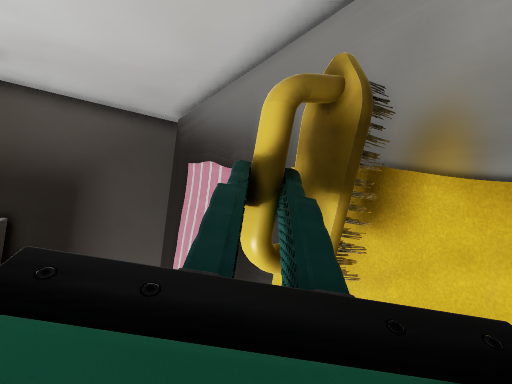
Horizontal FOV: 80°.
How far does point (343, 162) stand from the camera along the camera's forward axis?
0.191 metres

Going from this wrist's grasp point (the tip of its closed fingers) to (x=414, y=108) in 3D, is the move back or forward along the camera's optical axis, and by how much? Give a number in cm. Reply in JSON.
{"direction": "forward", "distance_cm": 3.0}

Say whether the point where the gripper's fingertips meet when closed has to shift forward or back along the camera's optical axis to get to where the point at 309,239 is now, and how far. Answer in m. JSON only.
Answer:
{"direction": "back", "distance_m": 0.086}

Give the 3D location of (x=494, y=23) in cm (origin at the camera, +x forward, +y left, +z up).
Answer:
(19.7, -15.5, 10.9)

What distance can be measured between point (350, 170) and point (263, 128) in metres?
0.060

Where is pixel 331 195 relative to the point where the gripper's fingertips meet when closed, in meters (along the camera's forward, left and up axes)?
(-0.012, -0.043, -0.010)

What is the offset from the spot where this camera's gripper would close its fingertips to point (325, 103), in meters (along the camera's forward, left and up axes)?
(0.005, -0.043, 0.055)

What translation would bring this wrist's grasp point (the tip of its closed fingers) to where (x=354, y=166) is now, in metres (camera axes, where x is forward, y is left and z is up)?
(-0.018, -0.056, 0.008)

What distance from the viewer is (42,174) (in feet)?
2.473

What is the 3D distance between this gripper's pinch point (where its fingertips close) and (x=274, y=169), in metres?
0.027

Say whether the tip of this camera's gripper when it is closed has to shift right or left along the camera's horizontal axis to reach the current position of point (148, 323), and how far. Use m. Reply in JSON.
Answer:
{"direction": "left", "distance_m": 0.028}

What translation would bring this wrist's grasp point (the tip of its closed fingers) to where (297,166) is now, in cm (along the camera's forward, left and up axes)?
(2.5, -2.6, 1.2)

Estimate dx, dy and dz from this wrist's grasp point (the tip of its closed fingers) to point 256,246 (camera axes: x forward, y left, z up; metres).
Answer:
(-0.022, 0.005, -0.041)

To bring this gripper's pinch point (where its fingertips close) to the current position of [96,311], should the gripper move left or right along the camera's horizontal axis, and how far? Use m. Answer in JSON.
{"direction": "left", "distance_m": 0.039}

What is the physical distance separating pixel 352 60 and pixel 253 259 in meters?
0.145

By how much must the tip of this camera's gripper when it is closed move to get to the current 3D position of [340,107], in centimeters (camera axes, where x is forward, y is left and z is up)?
(-0.9, -5.0, 4.8)

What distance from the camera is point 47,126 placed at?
75.8cm

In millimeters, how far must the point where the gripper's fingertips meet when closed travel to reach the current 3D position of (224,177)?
326

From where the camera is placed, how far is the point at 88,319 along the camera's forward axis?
6.0cm

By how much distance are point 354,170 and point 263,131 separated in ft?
0.204
